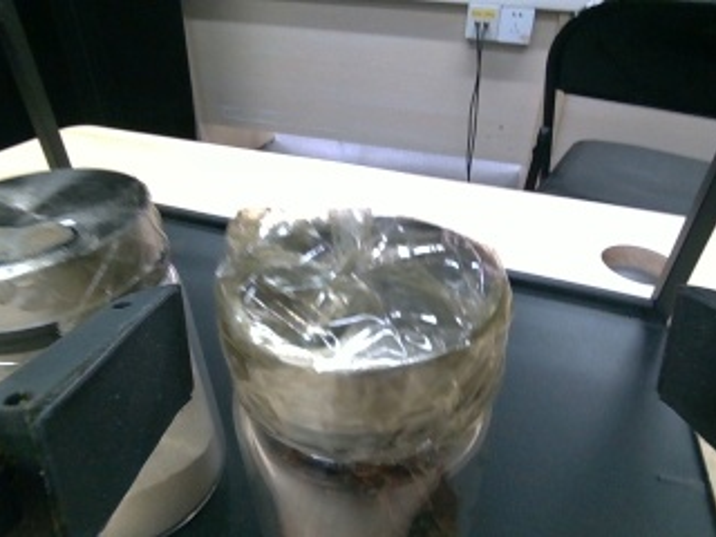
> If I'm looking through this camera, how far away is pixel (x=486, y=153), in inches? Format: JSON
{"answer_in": 59.5}
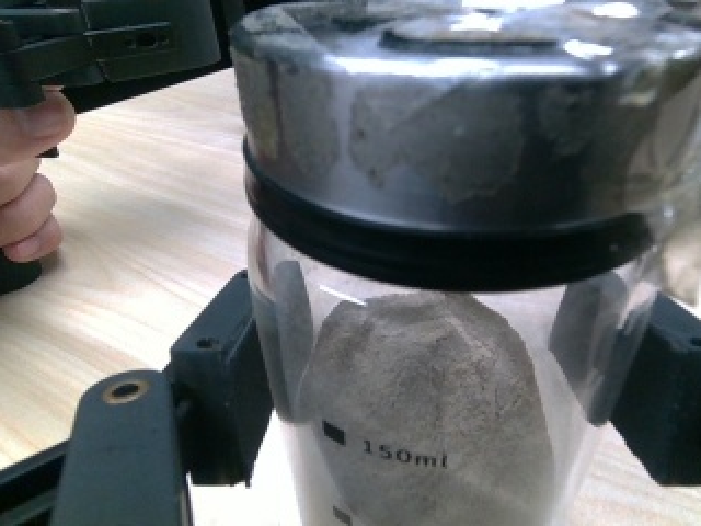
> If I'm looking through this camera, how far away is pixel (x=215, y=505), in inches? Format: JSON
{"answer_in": 4.6}
